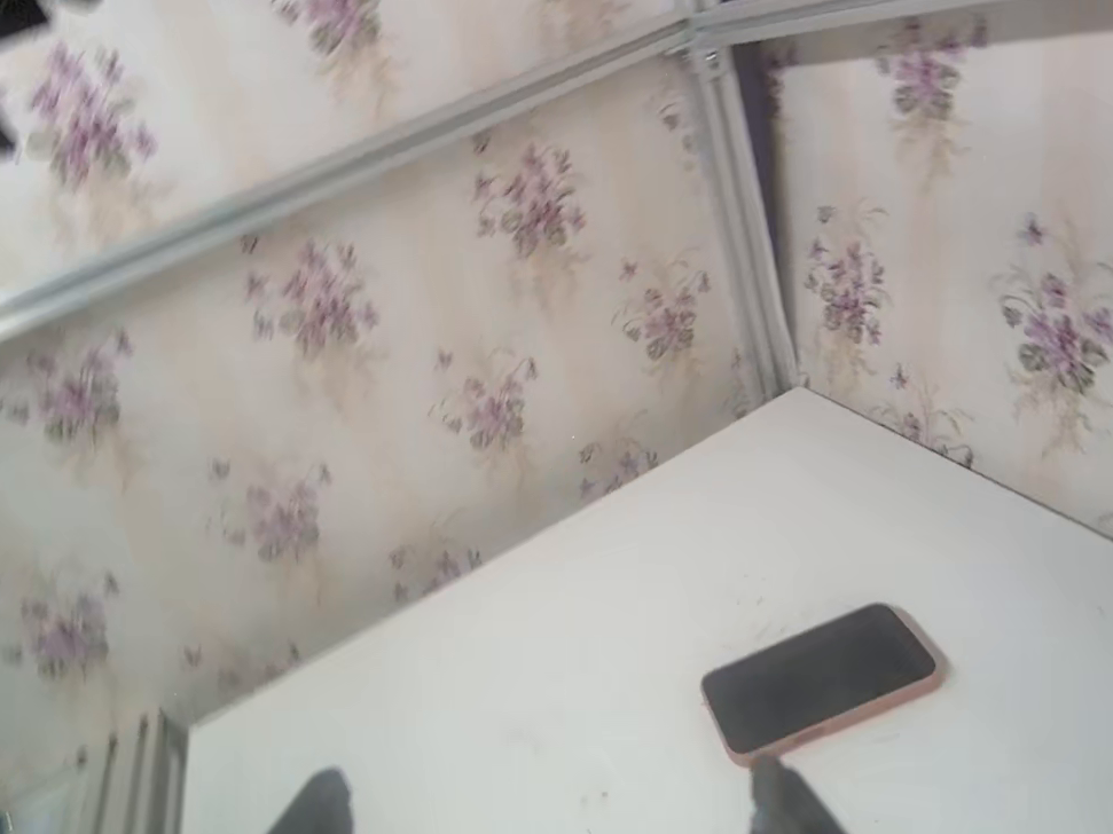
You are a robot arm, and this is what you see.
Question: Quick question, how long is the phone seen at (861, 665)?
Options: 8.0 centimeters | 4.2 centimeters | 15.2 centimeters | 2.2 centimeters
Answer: 15.2 centimeters

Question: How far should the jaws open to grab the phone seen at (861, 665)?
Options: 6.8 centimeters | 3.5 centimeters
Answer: 6.8 centimeters

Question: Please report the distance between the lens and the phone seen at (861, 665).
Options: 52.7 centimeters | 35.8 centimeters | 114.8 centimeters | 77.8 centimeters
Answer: 52.7 centimeters

